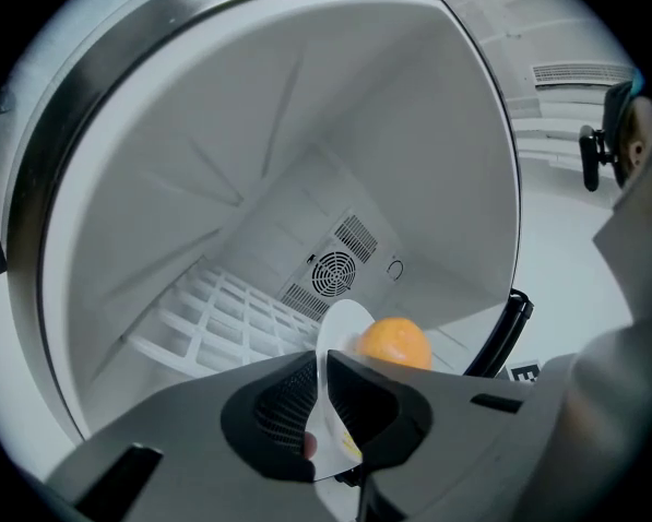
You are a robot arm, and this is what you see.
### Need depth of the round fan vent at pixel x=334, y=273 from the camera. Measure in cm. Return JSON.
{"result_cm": 26.6}

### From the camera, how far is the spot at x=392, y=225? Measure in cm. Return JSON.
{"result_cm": 29.2}

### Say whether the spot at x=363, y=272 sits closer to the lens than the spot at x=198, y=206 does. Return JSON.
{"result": false}

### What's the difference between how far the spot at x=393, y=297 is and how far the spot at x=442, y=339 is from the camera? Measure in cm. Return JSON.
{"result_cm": 11.5}

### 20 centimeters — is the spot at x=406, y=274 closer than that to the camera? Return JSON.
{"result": false}

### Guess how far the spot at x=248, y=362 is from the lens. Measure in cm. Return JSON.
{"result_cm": 9.5}

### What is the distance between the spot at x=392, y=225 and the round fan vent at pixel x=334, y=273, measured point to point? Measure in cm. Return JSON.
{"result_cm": 14.2}

